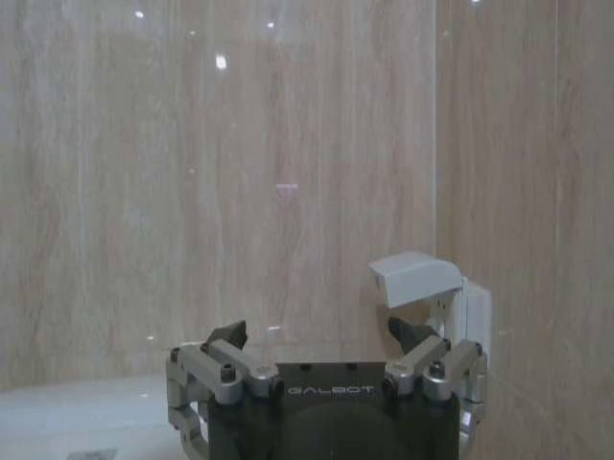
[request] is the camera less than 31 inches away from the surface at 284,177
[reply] yes
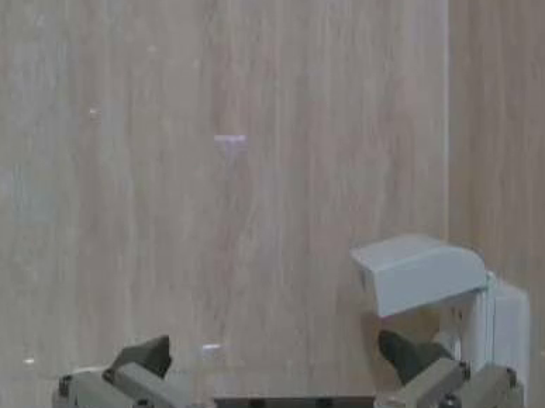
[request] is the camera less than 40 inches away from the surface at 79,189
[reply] yes
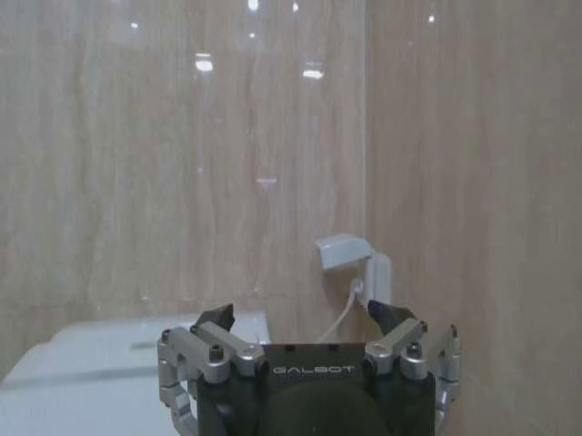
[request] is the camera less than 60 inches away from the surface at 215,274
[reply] yes
